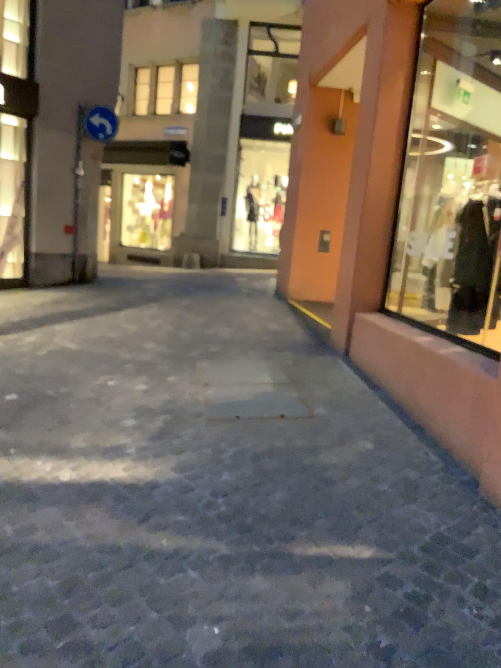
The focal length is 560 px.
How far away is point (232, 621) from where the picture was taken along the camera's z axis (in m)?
1.83

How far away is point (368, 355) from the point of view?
4570 mm

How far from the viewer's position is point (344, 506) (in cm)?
259

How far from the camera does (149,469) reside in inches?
114

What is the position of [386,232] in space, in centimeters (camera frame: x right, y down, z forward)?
(121, -83, 497)

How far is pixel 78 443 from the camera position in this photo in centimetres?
318

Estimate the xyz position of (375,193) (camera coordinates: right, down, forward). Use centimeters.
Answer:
(110, -117, 490)

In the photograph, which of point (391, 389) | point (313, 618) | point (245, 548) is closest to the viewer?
point (313, 618)

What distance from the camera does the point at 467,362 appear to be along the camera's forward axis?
3.28 meters

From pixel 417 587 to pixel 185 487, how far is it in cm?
114

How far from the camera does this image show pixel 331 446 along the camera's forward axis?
325 centimetres

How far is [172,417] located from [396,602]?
1.96 meters

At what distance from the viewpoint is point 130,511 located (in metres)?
2.48

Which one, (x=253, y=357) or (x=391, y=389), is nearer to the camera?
(x=391, y=389)

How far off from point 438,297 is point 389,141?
1470mm

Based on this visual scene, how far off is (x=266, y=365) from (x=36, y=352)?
2.05m

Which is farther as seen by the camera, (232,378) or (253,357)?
(253,357)

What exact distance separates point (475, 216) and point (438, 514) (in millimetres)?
2514

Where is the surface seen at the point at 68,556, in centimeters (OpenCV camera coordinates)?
(-69, 87, 214)

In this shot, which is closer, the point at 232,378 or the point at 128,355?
the point at 232,378

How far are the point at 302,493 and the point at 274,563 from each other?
58 centimetres

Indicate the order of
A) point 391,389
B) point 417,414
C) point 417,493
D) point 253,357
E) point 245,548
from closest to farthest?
point 245,548 → point 417,493 → point 417,414 → point 391,389 → point 253,357

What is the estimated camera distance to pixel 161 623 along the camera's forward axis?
1812mm
